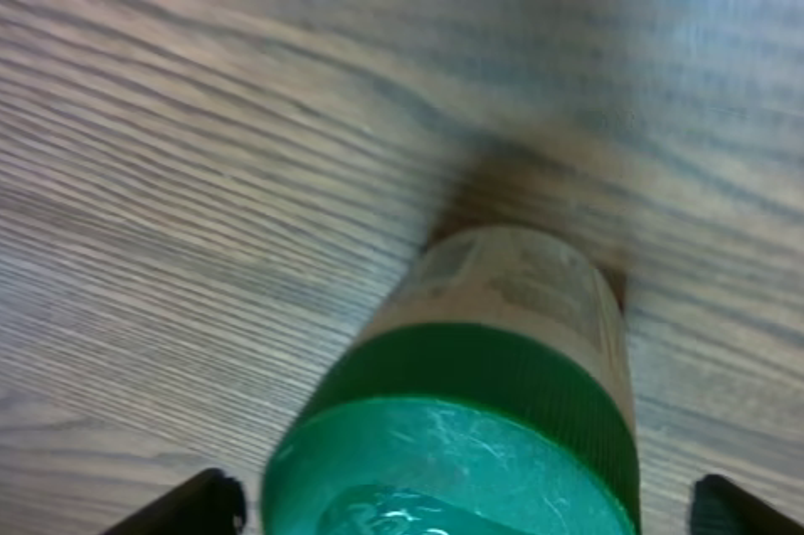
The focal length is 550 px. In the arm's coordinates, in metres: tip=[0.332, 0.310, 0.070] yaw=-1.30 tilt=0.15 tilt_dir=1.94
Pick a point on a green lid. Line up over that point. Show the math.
Green lid: at (449, 495)
Going straight down, the gripper lands at: (475, 501)
Error right in the picture ~ -0.002 m
Error up in the picture ~ 0.013 m
Picture right, in the arm's axes = (cos(yaw), sin(yaw)) = (cos(-1.30), sin(-1.30)) = (0.267, -0.964)
Picture up, in the arm's axes = (-sin(yaw), cos(yaw)) = (0.964, 0.267)
Move = error right * picture right + error up * picture up = -0.002 * (0.267, -0.964) + 0.013 * (0.964, 0.267) = (0.012, 0.005) m
Goal = tip + move = (0.332, 0.310) + (0.012, 0.005) = (0.344, 0.315) m
Distance to move = sqrt(0.012**2 + 0.005**2) = 0.013 m
Lined up before the move (within 0.02 m)? 0.013 < 0.02, so yes
